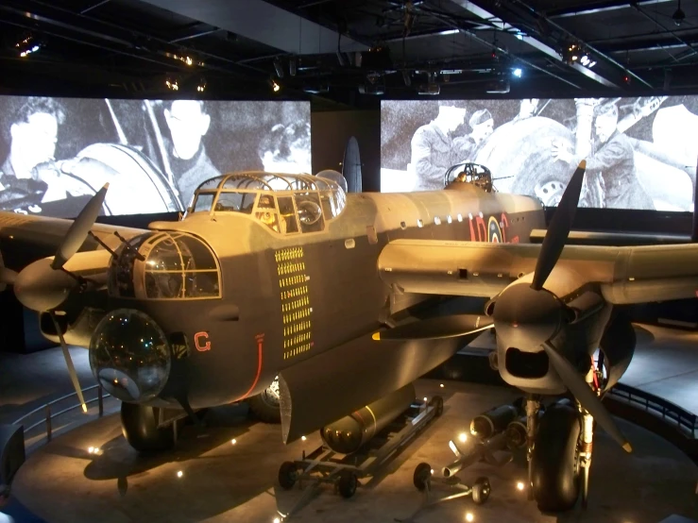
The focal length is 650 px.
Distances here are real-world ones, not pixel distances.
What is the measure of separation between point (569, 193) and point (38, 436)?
30.6ft

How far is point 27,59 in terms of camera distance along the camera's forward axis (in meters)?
17.4

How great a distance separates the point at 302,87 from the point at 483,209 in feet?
28.3

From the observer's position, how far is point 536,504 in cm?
858

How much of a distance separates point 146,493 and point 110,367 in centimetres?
283

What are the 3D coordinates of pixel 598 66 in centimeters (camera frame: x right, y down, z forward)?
(727, -569, 1906)

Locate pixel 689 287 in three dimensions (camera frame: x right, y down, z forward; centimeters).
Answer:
(430, 33, 827)

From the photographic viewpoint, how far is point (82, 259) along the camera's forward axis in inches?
380

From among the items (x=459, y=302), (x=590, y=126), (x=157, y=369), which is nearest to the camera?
(x=157, y=369)

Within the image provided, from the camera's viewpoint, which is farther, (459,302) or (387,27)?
(387,27)

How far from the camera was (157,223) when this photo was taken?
7633 mm

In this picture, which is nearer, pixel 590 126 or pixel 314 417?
pixel 314 417

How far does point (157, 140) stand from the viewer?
62.2ft

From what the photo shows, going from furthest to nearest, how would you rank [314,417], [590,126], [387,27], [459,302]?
1. [590,126]
2. [387,27]
3. [459,302]
4. [314,417]

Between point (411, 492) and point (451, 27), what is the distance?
11.1 m

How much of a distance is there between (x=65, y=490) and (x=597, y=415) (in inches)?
276

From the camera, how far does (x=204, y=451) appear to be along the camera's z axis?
10383mm

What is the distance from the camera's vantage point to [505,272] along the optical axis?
8.87m

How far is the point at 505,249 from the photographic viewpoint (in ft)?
30.5

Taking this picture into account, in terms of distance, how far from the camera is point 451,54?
2055 centimetres

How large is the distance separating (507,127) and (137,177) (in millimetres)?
11568

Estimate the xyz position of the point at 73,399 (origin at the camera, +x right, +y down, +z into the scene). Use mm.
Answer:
(-5399, 2709, 12797)
